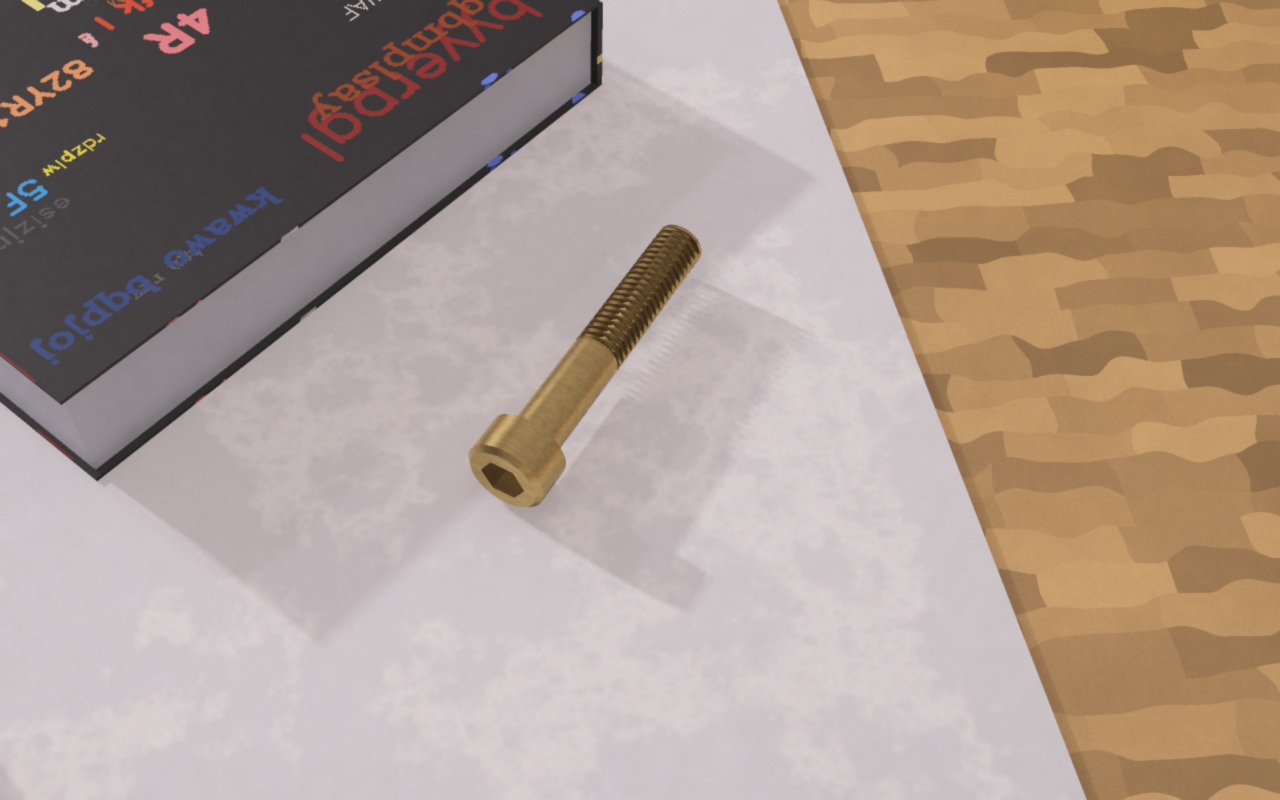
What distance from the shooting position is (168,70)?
0.354 m

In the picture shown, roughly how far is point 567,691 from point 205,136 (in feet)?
0.512

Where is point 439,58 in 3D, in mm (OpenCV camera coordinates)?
(-49, -84, 359)

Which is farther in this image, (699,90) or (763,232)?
(699,90)

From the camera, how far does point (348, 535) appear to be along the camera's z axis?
308mm

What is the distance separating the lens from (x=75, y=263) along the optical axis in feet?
1.032

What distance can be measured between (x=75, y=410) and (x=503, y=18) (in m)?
0.146

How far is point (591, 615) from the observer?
298 millimetres

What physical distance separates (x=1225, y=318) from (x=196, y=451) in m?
0.244

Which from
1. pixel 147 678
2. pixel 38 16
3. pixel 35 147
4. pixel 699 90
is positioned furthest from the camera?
pixel 699 90

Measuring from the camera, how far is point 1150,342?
349 mm

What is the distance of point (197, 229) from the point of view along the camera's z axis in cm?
32.2

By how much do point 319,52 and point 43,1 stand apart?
74 mm

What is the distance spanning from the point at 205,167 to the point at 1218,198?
25.4cm

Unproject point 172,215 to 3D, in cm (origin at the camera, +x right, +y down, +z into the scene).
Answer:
(-10.4, -4.1, 32.4)

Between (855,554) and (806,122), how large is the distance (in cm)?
13.5

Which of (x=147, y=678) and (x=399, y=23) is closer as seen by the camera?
(x=147, y=678)

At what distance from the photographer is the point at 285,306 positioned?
1.111ft

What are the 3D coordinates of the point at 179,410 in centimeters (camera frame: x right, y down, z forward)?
(-10.2, 0.2, 32.5)

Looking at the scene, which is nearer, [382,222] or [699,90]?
[382,222]

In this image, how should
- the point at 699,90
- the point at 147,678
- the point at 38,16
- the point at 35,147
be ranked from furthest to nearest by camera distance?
the point at 699,90 > the point at 38,16 > the point at 35,147 > the point at 147,678

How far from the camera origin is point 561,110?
38.9 cm

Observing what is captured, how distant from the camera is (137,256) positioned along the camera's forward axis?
12.45 inches
